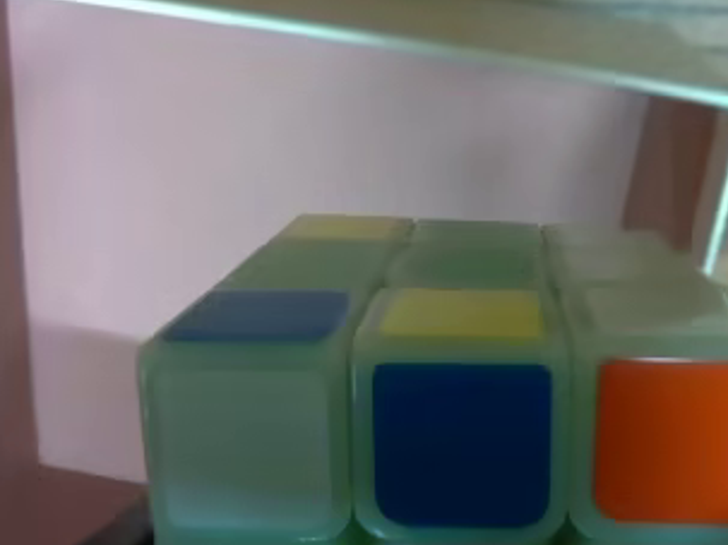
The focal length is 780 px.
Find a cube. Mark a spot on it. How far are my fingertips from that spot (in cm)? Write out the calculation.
Where the fingertips would meet: pixel (452, 503), depth ≈ 9.5 cm
Cube: pixel (457, 349), depth ≈ 6.6 cm
Forward = object depth - fingertip depth = 6.6 - 9.5 = -2.9 cm
Right of the fingertips ≈ 0.0 cm
Down from the fingertips ≈ -2.4 cm
Distance = sqrt(forward^2 + right^2 + down^2) = sqrt((-2.9)^2 + 0.0^2 + (-2.4)^2) = 3.8 cm
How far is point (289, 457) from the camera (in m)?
0.067
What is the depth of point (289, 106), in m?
0.228
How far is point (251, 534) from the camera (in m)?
0.069
